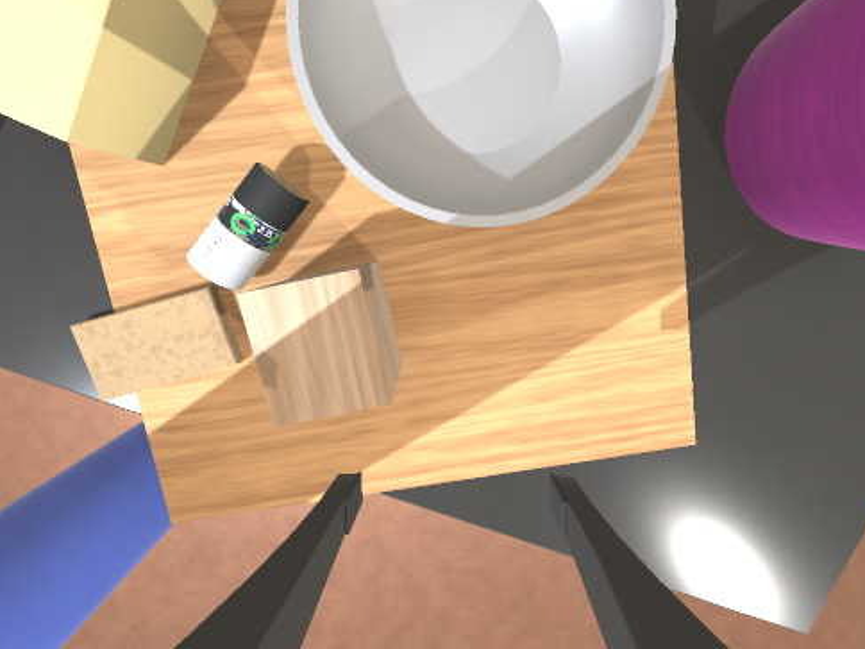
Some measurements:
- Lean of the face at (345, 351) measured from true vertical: 90 degrees
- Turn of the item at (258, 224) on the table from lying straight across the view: 51 degrees
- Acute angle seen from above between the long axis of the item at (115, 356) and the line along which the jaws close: 16 degrees
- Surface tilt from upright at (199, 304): 90 degrees
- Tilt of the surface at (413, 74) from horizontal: 0 degrees
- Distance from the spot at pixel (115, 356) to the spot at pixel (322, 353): 4.6 inches
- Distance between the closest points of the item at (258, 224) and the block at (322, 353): 0.4 inches
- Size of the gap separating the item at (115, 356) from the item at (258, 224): 0.3 inches
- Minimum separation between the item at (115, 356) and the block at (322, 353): 1.2 inches
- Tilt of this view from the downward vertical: 11 degrees
